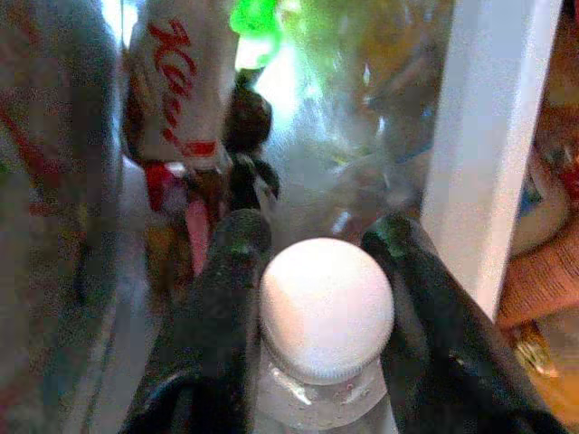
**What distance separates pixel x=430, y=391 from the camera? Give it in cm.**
6.2 centimetres

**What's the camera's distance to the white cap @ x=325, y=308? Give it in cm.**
7.2 centimetres

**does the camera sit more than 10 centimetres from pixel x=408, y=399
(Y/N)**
N

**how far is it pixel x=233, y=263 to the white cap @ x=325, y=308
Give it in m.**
0.020 metres

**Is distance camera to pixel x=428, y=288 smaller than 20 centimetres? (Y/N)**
Y

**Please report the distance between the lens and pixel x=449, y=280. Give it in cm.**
7.0 centimetres

